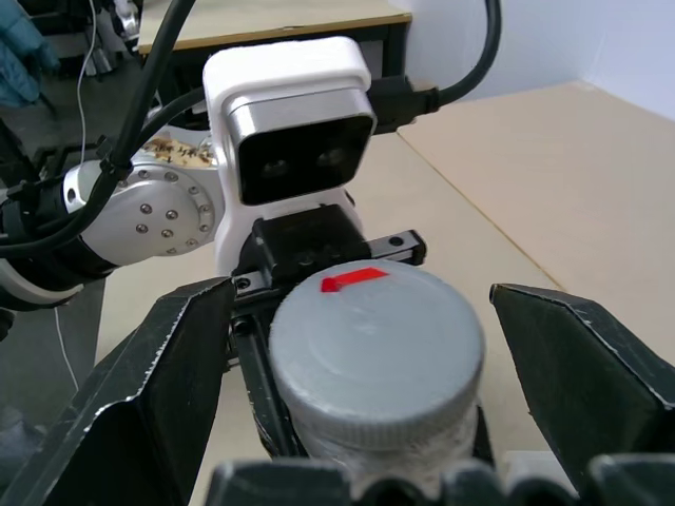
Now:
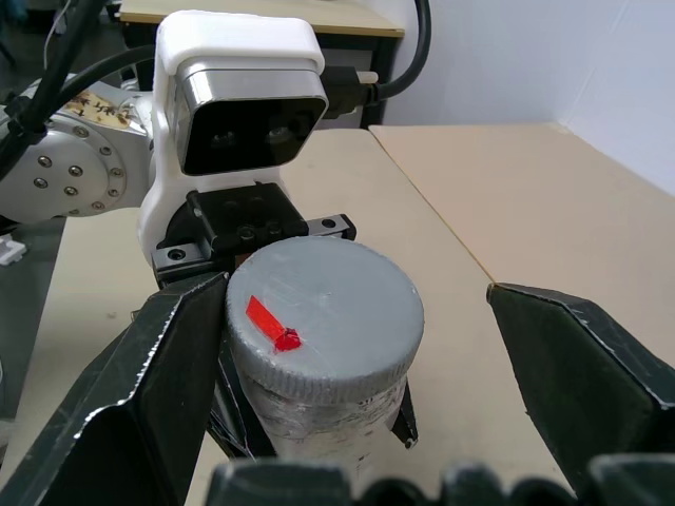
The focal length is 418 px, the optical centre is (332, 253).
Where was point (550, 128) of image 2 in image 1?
[575, 88]
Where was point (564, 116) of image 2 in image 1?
[589, 74]
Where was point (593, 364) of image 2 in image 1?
on the gripper
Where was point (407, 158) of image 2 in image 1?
[436, 142]
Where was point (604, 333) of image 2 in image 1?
on the gripper
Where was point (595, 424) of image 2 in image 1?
on the gripper
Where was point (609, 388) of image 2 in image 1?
on the gripper
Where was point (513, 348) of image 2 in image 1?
on the gripper
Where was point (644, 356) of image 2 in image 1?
on the gripper
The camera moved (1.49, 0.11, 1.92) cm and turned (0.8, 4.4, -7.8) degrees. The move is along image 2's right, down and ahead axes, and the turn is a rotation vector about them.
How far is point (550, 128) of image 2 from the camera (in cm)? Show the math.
Match in image 1: (575, 88)
Lens distortion: small
With the camera's turn undone = (575, 88) rotated by (-0.8, -4.4, 7.8) degrees = (551, 132)
Shift in y = 132 − 128 = 4 px, too small to triangulate
Depth ≈ 75.4 cm
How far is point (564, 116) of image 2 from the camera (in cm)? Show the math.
Match in image 1: (589, 74)
Lens distortion: small
With the camera's turn undone = (589, 74) rotated by (-0.8, -4.4, 7.8) degrees = (566, 121)
Shift in y = 121 − 116 = 5 px, too small to triangulate
Depth ≈ 74.7 cm
